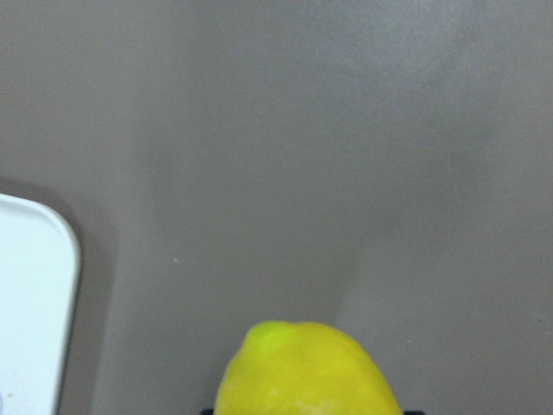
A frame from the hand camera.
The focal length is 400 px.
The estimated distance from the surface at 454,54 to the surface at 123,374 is 10.5 inches.
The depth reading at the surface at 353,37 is 8.8 inches.
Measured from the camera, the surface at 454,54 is 8.6 inches away.
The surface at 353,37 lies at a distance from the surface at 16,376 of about 11.3 inches.
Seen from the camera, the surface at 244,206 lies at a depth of 9.2 inches.
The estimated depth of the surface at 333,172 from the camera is 9.0 inches.
